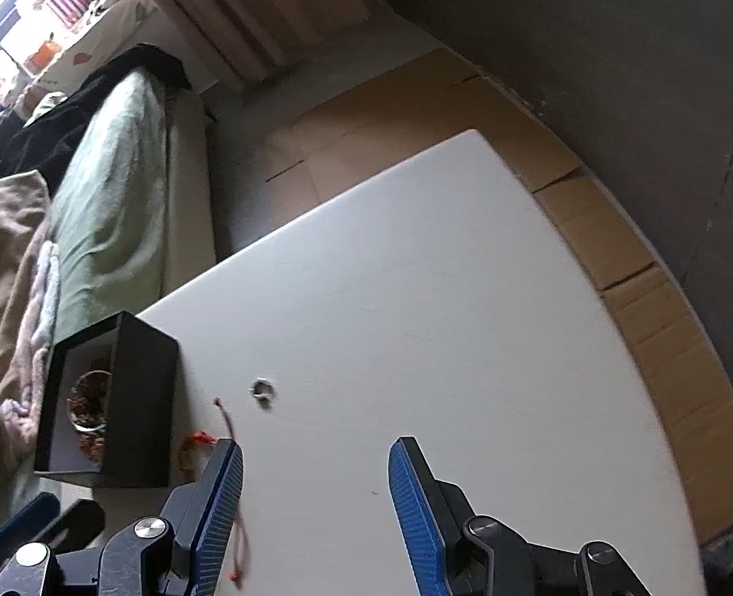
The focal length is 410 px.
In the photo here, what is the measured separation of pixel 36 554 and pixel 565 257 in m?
0.245

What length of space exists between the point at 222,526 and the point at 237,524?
0.153 m

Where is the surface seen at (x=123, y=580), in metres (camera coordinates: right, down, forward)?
(-0.042, 0.049, 0.050)

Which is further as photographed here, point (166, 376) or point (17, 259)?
point (17, 259)

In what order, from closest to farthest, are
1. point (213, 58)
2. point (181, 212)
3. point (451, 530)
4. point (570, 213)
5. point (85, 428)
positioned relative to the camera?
point (451, 530) < point (85, 428) < point (570, 213) < point (181, 212) < point (213, 58)

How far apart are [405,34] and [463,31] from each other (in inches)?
15.55

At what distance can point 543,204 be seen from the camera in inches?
29.03

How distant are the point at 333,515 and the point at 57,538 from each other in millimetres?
137

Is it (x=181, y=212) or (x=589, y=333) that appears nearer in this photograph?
(x=589, y=333)

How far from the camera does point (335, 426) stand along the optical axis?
21.5 centimetres

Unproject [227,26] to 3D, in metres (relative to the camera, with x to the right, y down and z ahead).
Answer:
(-0.432, -0.957, 1.137)

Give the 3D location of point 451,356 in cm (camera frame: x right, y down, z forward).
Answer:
(4.4, 2.9, 20.9)

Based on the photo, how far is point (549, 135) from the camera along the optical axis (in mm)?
810

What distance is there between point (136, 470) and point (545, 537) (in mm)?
239

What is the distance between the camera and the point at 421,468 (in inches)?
4.10

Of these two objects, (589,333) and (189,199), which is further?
(189,199)

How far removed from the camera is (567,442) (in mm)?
165

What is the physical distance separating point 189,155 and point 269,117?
0.404 meters

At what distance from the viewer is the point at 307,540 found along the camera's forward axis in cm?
18.7

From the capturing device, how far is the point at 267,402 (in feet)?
0.782

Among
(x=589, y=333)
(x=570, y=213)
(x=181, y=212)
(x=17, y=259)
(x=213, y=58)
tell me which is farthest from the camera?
(x=213, y=58)

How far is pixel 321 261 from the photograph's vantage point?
0.273m

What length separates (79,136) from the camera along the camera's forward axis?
78.2 cm
